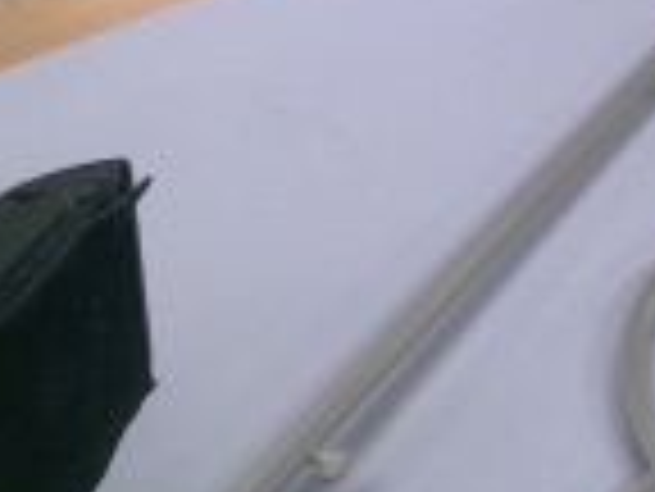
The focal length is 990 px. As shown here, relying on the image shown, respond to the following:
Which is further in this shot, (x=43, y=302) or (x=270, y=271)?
(x=270, y=271)

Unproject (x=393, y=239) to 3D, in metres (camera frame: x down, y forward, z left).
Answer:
(-0.003, 0.354, -0.024)

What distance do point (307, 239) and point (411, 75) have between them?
10.5 centimetres

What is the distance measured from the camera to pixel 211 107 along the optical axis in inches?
16.25

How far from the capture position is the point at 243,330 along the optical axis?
33.0 cm

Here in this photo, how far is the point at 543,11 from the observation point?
1.487ft

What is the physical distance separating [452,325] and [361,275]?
0.123ft

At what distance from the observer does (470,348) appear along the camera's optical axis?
31.7cm

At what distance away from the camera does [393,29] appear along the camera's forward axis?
446 millimetres

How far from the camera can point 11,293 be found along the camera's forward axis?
0.257 feet

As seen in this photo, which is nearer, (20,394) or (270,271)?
(20,394)

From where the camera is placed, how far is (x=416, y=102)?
0.408 metres

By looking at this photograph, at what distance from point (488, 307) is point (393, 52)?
0.152 metres

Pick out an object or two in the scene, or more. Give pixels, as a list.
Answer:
- hanger (557, 357)

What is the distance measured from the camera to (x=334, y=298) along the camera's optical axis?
13.25 inches

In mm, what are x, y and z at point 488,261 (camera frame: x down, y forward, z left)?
(5, 332, -55)

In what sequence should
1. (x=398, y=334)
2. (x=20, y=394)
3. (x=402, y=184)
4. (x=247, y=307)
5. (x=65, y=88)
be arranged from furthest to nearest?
(x=65, y=88), (x=402, y=184), (x=247, y=307), (x=398, y=334), (x=20, y=394)

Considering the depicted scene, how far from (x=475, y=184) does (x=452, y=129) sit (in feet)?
0.107
